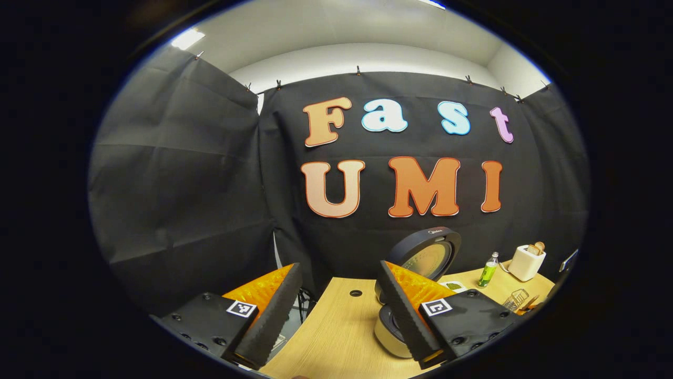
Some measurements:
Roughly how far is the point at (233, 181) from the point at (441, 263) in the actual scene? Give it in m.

0.914

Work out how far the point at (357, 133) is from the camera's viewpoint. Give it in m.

0.802

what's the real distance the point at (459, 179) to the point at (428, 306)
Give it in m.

0.829

